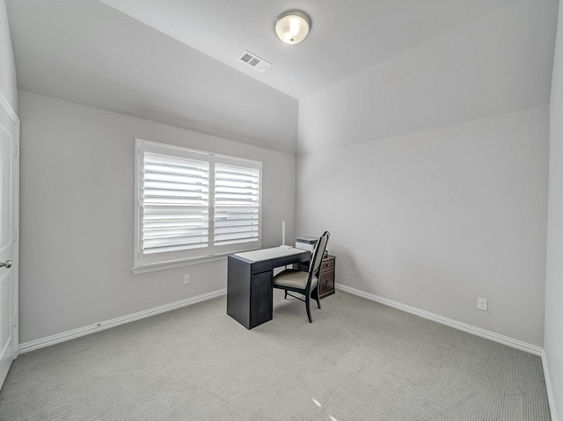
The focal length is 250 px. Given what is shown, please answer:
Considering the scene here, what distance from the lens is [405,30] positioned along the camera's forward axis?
202cm

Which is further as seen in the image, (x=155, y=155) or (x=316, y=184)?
(x=316, y=184)

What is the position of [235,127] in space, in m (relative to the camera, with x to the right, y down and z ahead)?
(-0.64, -1.15, 3.46)

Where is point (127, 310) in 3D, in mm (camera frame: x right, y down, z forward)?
(-1726, 1128, 2797)

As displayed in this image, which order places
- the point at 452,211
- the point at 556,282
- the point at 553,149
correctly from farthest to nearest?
the point at 452,211
the point at 553,149
the point at 556,282

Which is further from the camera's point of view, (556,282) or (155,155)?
(155,155)

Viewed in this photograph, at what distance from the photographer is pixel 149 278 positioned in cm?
296

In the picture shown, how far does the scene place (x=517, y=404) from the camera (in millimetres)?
1714

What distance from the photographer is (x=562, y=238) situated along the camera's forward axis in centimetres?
141

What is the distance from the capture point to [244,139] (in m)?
3.73

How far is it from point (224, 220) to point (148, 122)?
5.10 ft

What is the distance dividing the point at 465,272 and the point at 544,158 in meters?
1.31

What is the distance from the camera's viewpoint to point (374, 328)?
2.77 metres

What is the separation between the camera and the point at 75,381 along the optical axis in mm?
1864

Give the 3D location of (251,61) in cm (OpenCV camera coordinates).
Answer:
(-31, -153, 255)

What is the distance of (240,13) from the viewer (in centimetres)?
194

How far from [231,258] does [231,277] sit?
0.22 m

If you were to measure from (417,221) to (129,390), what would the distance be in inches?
131

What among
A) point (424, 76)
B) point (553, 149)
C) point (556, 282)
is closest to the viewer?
point (556, 282)

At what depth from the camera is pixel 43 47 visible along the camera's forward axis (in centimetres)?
197

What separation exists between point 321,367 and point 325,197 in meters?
2.64

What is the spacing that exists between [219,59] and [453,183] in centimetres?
289

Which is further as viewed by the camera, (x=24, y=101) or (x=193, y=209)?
(x=193, y=209)
